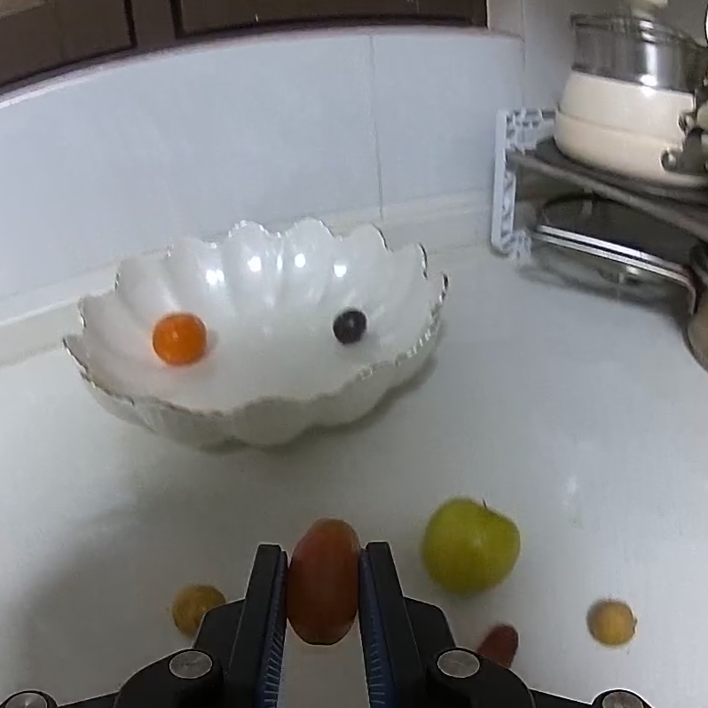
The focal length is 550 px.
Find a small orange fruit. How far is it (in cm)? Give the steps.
Position in the image: (179, 339)
Edges: (152, 339), (207, 339)
Span in pixels = 207 - 152 = 55 px
True span ≈ 4.5 cm
Depth = focal length · true span / span in pixels = 550 · 4.5 / 55 = 45.0 cm
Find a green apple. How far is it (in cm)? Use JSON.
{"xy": [469, 544], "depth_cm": 24.3}
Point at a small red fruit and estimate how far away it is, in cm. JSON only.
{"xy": [498, 643], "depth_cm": 22.7}
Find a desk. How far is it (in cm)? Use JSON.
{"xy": [668, 558], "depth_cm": 26.3}
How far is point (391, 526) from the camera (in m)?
0.307
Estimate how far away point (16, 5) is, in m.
0.363
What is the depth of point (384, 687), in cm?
7.6
